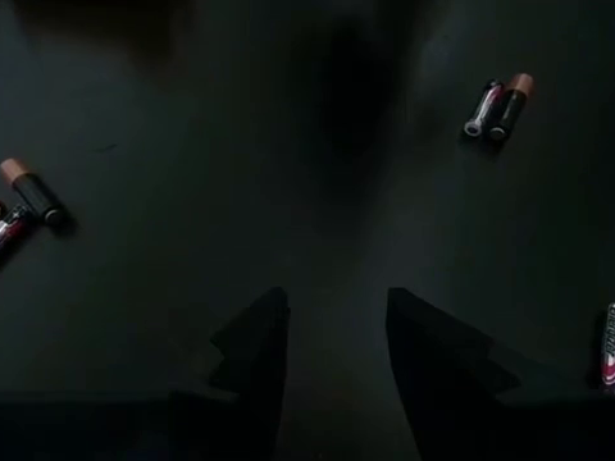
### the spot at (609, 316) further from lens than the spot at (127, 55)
Nope

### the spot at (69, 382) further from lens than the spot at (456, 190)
Nope

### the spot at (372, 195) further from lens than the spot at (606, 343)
Yep

